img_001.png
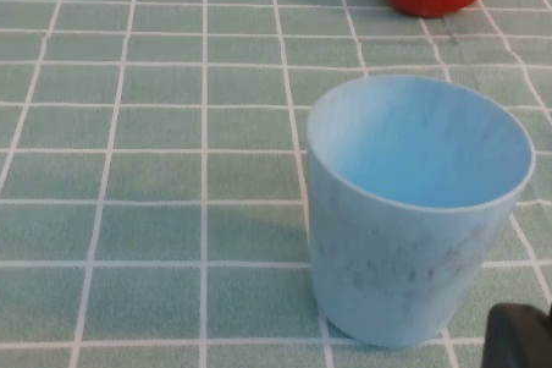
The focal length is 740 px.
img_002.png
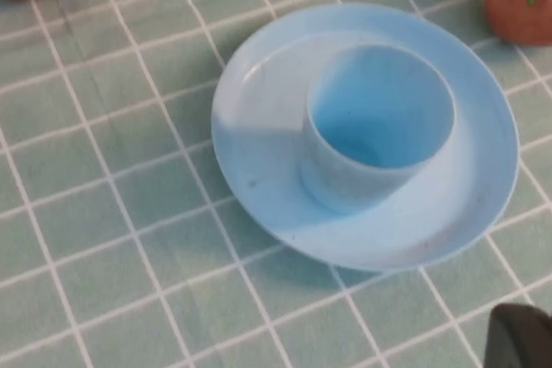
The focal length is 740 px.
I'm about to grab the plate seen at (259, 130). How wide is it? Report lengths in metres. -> Approximately 0.191 m.
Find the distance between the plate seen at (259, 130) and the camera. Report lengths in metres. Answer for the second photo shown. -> Approximately 0.457 m.
